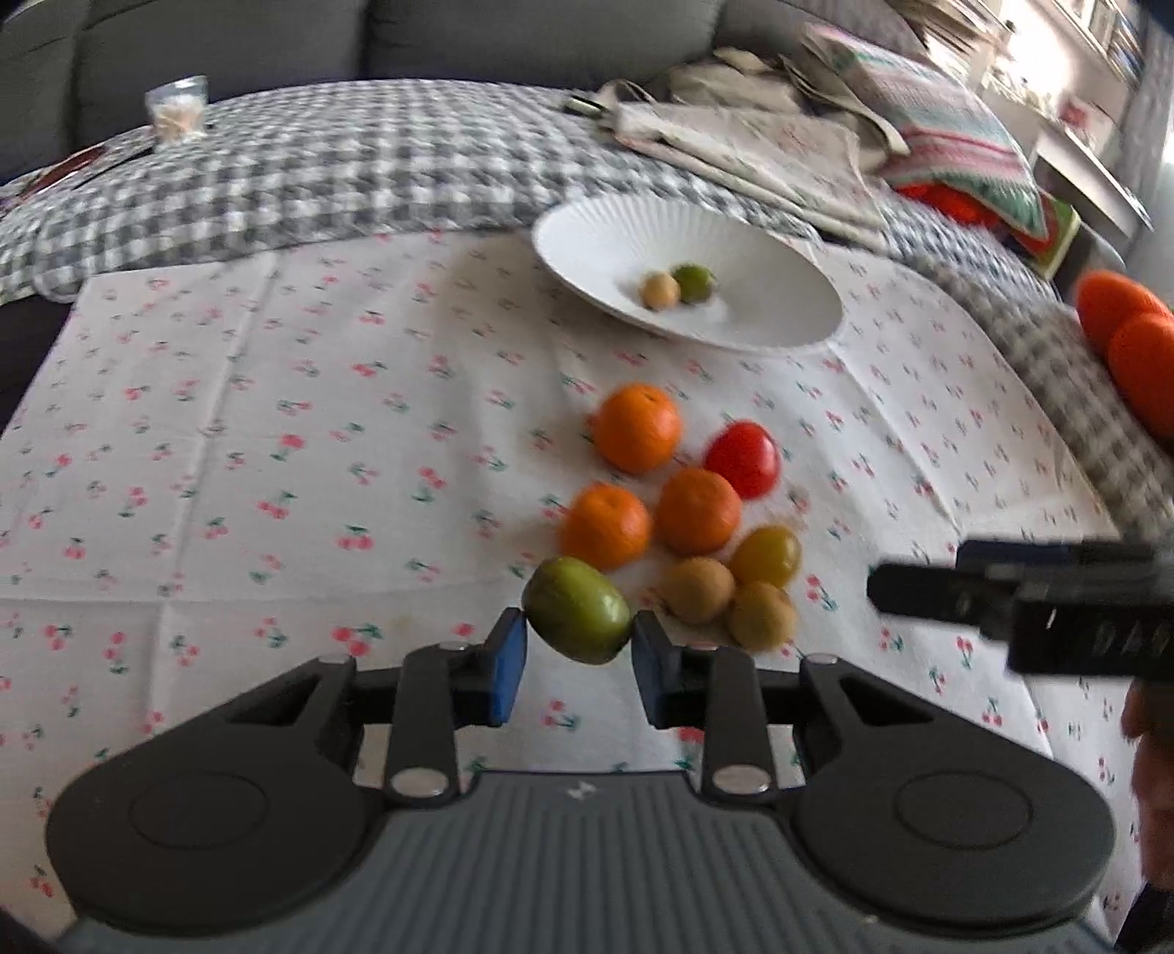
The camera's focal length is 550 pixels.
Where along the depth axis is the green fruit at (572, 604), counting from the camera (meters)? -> 0.144 m.
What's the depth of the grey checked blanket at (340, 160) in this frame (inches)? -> 14.0 in.
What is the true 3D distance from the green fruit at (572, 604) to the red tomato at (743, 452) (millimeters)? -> 138 mm.
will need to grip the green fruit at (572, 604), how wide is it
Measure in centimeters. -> 3.2 cm.
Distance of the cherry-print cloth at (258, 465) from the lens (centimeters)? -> 23.1 cm.
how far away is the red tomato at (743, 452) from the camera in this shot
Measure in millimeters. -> 247 mm.
